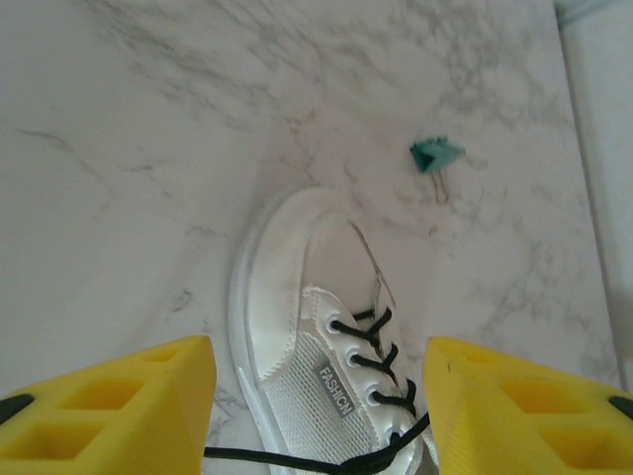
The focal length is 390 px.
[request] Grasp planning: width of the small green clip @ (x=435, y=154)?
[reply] A gripper closing on the small green clip @ (x=435, y=154) needs an opening of about 2.9 centimeters.
